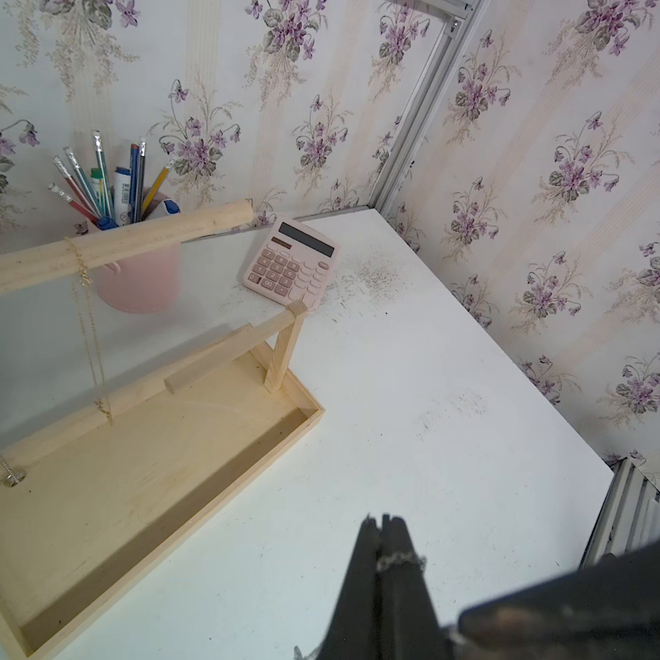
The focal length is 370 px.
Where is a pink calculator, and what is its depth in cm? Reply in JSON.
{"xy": [290, 267], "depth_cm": 60.3}
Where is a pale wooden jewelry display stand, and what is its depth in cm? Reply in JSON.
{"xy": [52, 544], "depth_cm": 31.4}
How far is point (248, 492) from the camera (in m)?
0.404
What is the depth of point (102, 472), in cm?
35.7
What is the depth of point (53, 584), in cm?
30.1
